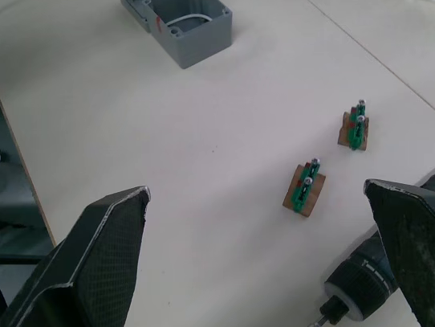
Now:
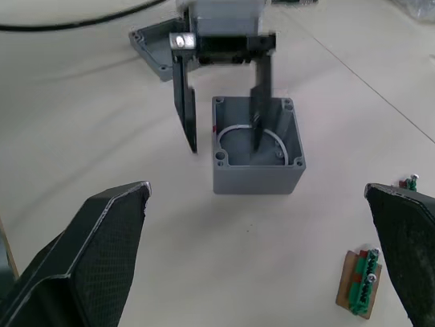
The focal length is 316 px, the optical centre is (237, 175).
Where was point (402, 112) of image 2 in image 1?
[366, 48]
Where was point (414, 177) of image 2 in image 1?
[362, 102]
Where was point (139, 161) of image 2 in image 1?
[125, 99]
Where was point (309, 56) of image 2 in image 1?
[284, 2]
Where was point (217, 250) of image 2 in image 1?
[184, 164]
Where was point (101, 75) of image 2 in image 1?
[96, 31]
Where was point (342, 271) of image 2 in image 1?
[288, 179]
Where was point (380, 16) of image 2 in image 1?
out of view
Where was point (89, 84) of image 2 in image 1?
[86, 39]
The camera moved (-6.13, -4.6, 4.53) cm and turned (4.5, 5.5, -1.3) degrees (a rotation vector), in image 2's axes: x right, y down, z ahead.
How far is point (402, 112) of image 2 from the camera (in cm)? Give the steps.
Match in image 1: (366, 48)
Lens distortion: small
Corrected for the turn = (366, 48) rotated by (-4.5, -5.5, 1.3) degrees = (331, 82)
Parallax in x = 331 - 402 = -71 px
Pixels from centre = 331 - 237 = 94 px
Depth = (focal length * move right - pixels from centre * move ahead) / parallax = (316 * (-6.13) - 94 * 4.53) / (-71) = (-1937.08 - 425.82) / (-71) = -2362.9 / (-71) = 33.3 cm
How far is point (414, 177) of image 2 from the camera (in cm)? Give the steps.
Match in image 1: (362, 102)
Lens distortion: small
Corrected for the turn = (362, 102) rotated by (-4.5, -5.5, 1.3) degrees = (328, 132)
Parallax in x = 328 - 414 = -86 px
Pixels from centre = 328 - 237 = 91 px
Depth = (focal length * move right - pixels from centre * move ahead) / parallax = (316 * (-6.13) - 91 * 4.53) / (-86) = (-1937.08 - 412.23) / (-86) = -2349.31 / (-86) = 27.3 cm
